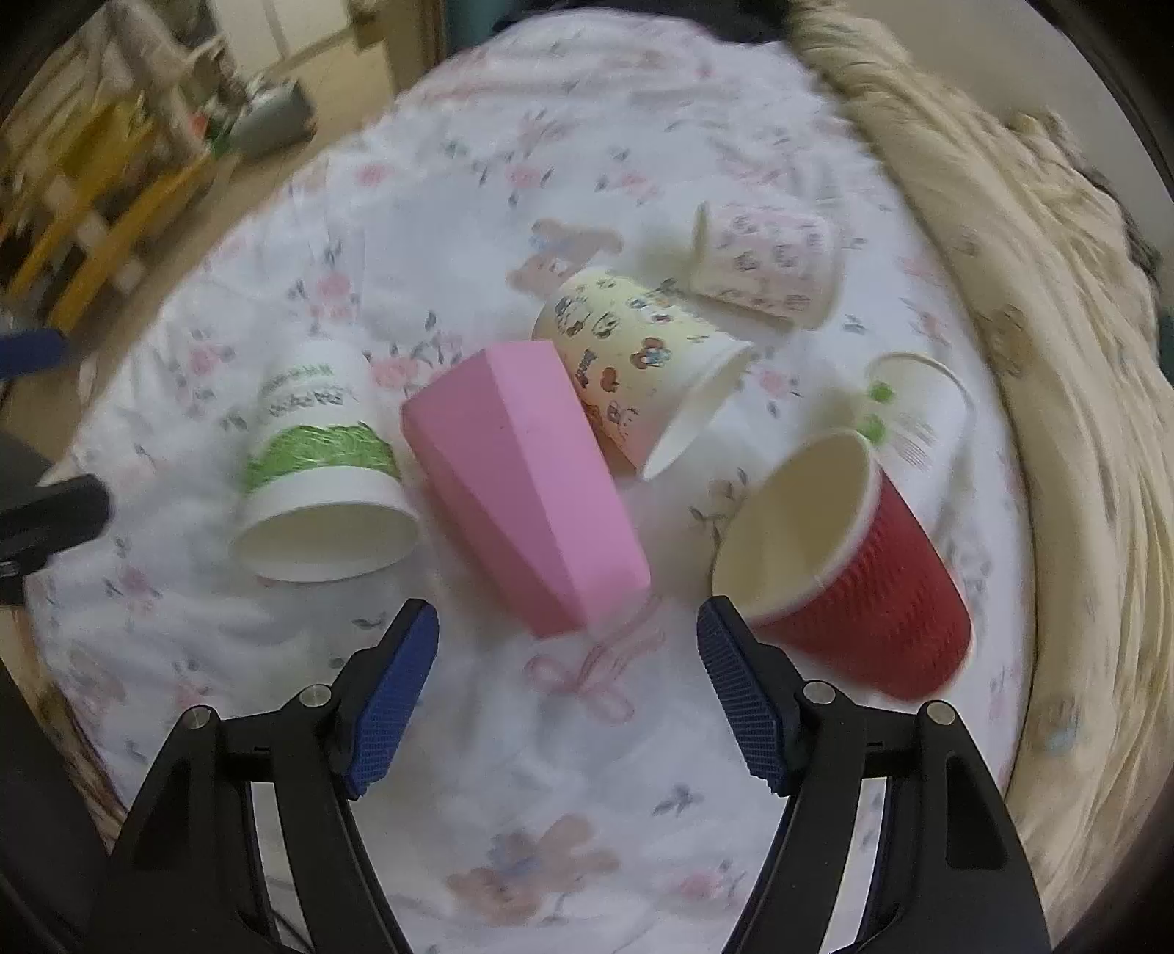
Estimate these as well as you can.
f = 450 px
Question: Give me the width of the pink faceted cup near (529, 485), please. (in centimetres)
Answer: 5.7 centimetres, roughly.

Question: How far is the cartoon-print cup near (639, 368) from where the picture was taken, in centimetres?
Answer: Looks like 14.8 centimetres.

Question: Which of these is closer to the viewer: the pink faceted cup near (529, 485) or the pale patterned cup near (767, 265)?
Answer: Closer: the pink faceted cup

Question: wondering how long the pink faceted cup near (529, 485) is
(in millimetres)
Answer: I'd say 94 millimetres.

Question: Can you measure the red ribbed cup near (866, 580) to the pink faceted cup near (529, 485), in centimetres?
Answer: They're about 11.3 centimetres apart.

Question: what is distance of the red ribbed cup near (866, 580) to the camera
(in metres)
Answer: Approximately 0.119 metres.

